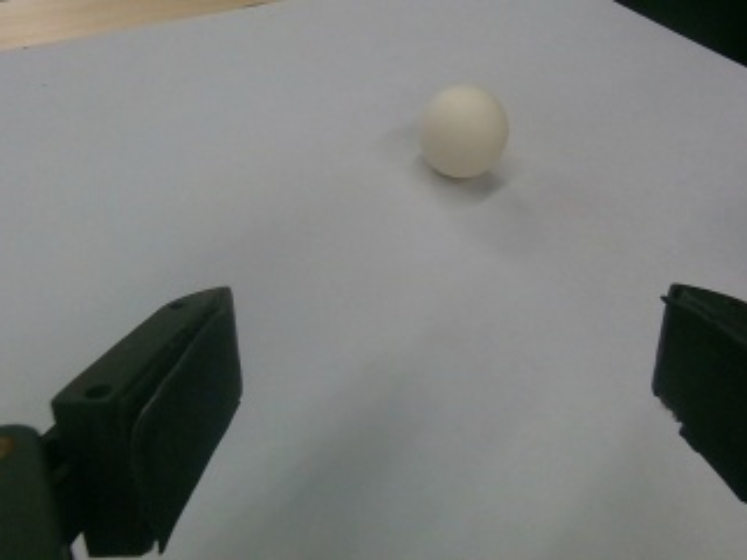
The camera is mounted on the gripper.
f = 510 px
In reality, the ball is 4 centimetres wide.
